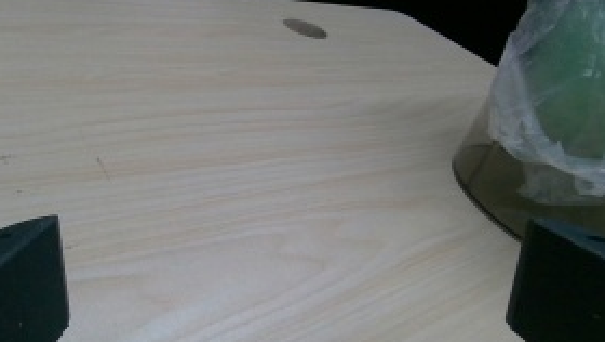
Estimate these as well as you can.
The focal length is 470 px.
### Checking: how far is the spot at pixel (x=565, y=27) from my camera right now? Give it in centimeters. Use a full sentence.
The spot at pixel (x=565, y=27) appears at a camera distance of 26.5 cm.

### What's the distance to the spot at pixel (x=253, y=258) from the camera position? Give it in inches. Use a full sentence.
The depth of the spot at pixel (x=253, y=258) is 8.4 in.

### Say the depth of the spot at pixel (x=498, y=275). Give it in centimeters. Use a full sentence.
From the viewpoint of this photo, the spot at pixel (x=498, y=275) is 26.9 cm away.

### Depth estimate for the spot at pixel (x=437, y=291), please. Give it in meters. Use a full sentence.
The spot at pixel (x=437, y=291) has a depth from the camera of 0.240 m.

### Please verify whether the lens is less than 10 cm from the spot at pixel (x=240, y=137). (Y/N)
N

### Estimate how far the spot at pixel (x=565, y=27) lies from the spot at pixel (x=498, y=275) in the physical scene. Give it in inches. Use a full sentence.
The real-world distance between the spot at pixel (x=498, y=275) and the spot at pixel (x=565, y=27) is approximately 5.3 in.

